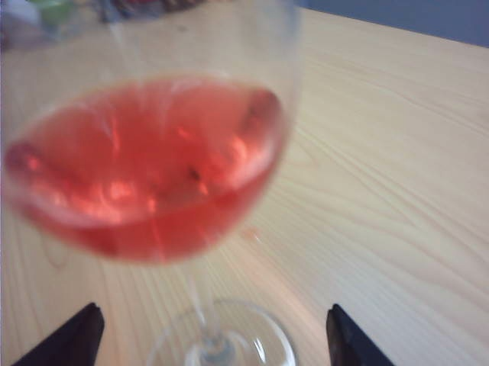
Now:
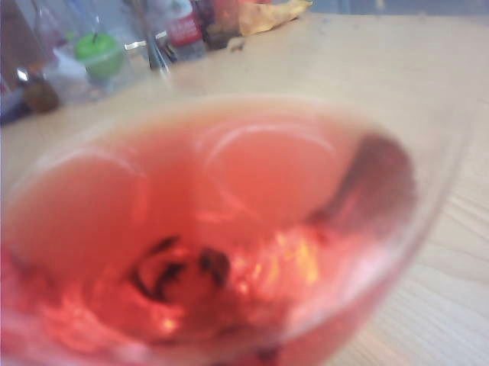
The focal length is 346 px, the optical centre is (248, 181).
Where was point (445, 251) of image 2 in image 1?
[348, 202]
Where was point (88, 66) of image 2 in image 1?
[41, 9]
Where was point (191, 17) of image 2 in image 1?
out of view
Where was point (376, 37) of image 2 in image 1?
[325, 26]
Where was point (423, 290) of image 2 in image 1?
[328, 228]
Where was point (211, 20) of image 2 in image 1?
out of view
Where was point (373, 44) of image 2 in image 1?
[321, 32]
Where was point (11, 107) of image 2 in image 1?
out of view
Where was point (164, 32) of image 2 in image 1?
out of view
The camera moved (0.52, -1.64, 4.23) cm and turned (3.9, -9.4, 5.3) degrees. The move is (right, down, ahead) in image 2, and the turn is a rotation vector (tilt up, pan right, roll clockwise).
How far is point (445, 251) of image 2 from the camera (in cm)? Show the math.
Same point in image 1: (348, 202)
Lens distortion: small
Corrected for the turn = (348, 202) rotated by (-3.9, 9.4, -5.3) degrees = (417, 215)
Shift in y = 215 - 251 = -36 px
Pixels from centre = 215 - 181 = 34 px
Depth = (focal length * move down - pixels from centre * move ahead) / shift = (346 * (-1.64) - 34 * 4.23) / (-36) = (-567.44 - 143.82) / (-36) = -711.26 / (-36) = 19.8 cm
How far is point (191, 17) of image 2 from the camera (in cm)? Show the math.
Same point in image 1: out of view, so can't triangulate
Estimated depth ≈ 74.1 cm
